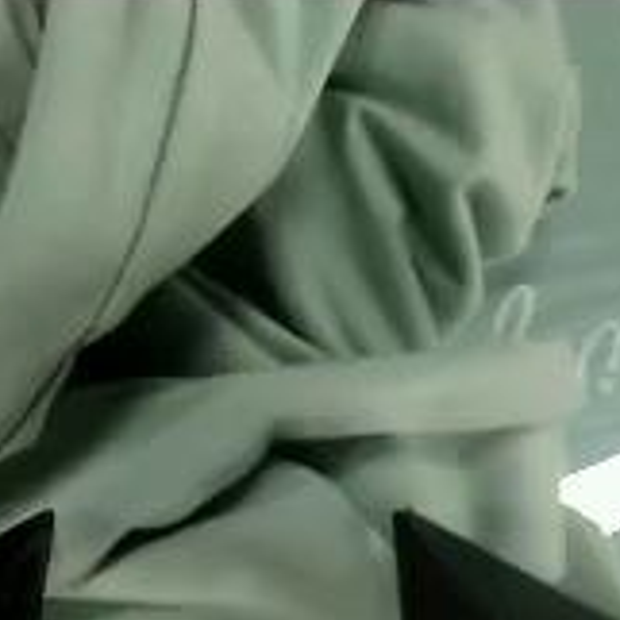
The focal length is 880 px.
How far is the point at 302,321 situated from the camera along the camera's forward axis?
270mm

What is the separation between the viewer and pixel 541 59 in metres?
0.274

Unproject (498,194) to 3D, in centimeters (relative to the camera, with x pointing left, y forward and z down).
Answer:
(-5.6, 27.6, -3.5)

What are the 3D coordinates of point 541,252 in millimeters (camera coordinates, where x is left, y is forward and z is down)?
(-74, 296, -18)

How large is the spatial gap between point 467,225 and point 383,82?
0.162 ft

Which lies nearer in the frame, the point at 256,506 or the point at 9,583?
the point at 9,583

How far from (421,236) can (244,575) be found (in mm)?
116

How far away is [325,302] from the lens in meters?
0.273

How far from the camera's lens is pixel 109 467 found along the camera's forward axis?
0.240 meters

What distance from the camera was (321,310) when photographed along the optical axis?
0.892ft

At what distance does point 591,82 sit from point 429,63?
57mm

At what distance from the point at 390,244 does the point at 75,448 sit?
0.112 m

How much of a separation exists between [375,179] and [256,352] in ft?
0.206

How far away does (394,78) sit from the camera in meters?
0.268

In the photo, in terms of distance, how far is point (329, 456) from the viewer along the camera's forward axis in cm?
26.7

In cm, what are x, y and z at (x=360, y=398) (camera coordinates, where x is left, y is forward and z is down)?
(-1.4, 25.3, 2.5)

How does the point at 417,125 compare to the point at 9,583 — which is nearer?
the point at 9,583

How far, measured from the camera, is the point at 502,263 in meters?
0.294

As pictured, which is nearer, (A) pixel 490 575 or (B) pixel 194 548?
(A) pixel 490 575

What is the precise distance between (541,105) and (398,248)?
5.9 cm

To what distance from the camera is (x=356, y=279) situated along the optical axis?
0.275 metres
